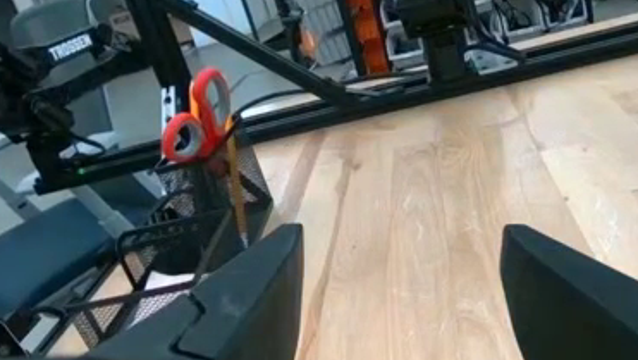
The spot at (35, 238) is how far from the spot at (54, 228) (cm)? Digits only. 5.3
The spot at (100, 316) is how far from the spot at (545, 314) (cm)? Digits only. 41.2
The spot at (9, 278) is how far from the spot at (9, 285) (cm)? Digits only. 2.3
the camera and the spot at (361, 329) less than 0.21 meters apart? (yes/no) no
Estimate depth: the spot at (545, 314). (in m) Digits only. 0.086
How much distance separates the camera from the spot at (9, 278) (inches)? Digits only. 55.3
